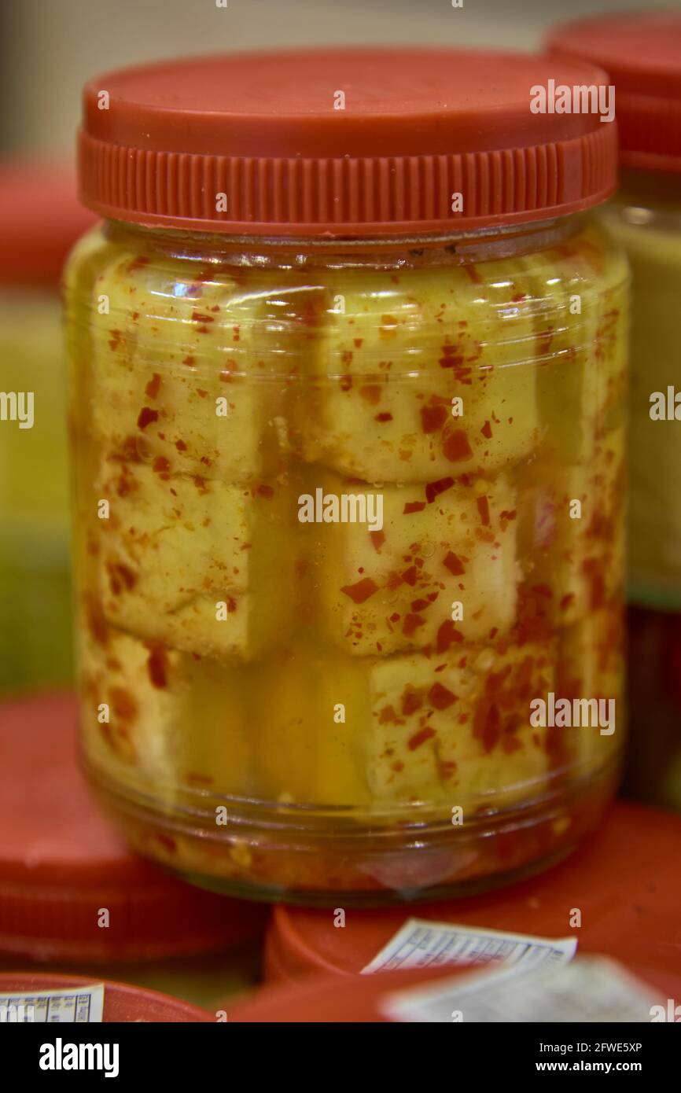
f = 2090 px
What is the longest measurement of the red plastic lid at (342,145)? 2.9 inches.
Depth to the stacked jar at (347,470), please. 11.4 inches.
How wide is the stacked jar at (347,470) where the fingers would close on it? 3.0 inches.
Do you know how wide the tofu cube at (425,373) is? 1.3 inches.
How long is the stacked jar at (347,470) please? 4.8 inches.
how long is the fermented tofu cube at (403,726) 1.6 inches.
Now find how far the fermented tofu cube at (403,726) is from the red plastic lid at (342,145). 3.2 inches.
